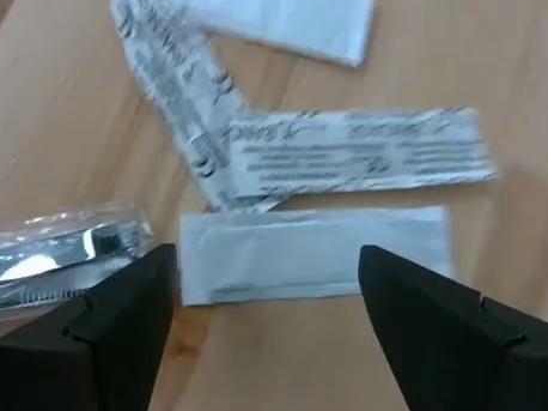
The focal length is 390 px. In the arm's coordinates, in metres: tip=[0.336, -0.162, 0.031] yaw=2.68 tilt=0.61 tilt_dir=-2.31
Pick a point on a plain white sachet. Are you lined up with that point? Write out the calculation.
Plain white sachet: at (314, 255)
Going straight down, the gripper lands at: (254, 270)
Error right in the picture ≈ 0.020 m
Error up in the picture ≈ 0.005 m
Picture right, in the arm's axes = (cos(yaw), sin(yaw)) = (cos(2.68), sin(2.68)) = (-0.895, 0.445)
Picture up, in the arm's axes = (-sin(yaw), cos(yaw)) = (-0.445, -0.895)
Move = error right · picture right + error up · picture up = 0.020 · (-0.895, 0.445) + 0.005 · (-0.445, -0.895) = (-0.020, 0.004) m
New position = tip + move = (0.336, -0.162) + (-0.020, 0.004) = (0.316, -0.158) m
Length of the move = √((-0.020)² + 0.004²) = 0.02040 m
Lined up (within 0.02 m)? 0.02040 ≥ 0.02, so no
